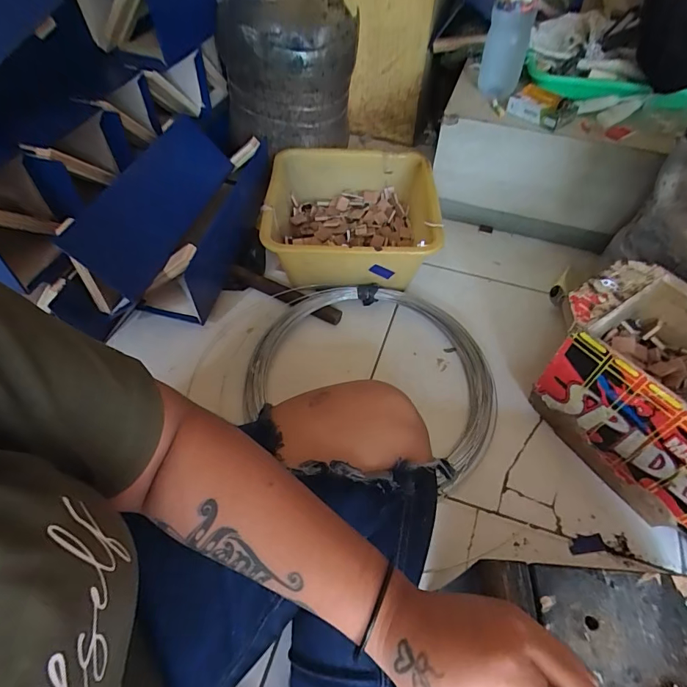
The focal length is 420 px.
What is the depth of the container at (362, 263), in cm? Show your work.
Opposite edges: (259, 218), (442, 219)
True size ≈ 31.2 cm
Size in the image = √((442 − 259)² + (219 − 218)²) = 183 px
Depth = focal length × true size ÷ size in the image = 420 × 31.2 ÷ 183 = 71.6 cm
